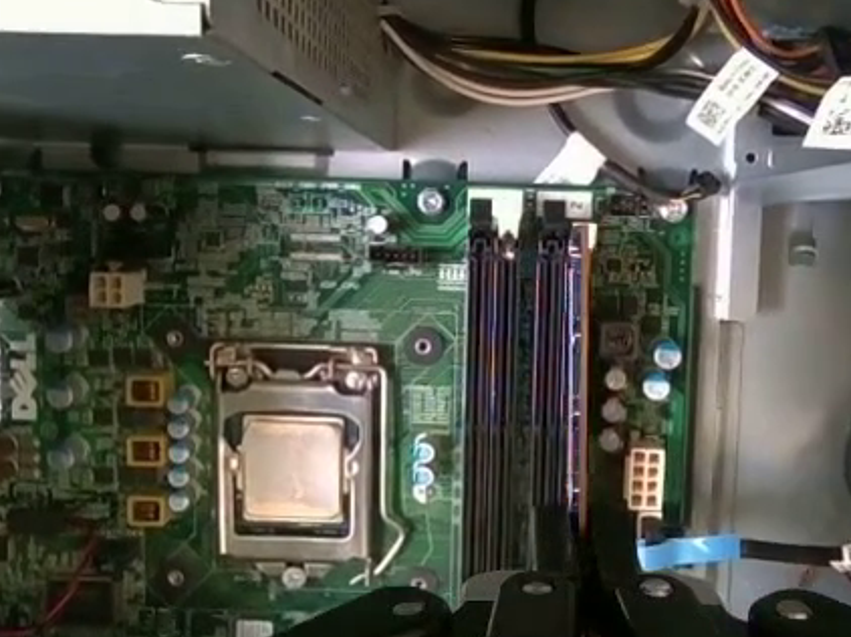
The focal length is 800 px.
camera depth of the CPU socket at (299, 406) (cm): 23.8
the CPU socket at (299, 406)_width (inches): 1.9
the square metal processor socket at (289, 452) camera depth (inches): 9.4
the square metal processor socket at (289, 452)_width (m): 0.031
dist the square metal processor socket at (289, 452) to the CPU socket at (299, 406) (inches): 0.6
